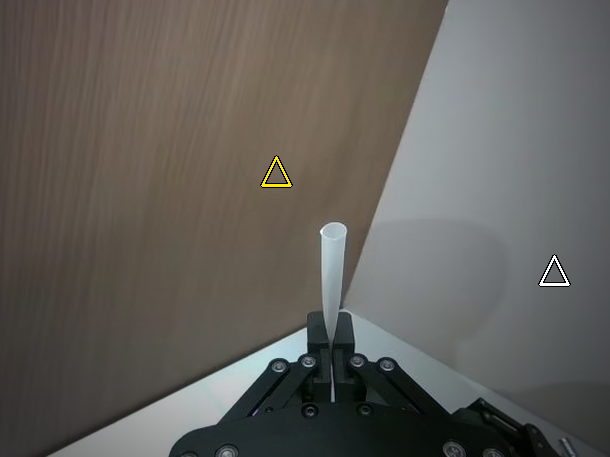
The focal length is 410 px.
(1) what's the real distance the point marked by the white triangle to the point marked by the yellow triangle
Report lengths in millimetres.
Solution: ~475 mm
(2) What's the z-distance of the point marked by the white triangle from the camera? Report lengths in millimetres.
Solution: Estimated at 632 mm.
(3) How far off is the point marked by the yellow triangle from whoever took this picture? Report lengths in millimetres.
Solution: I'd say 485 mm.
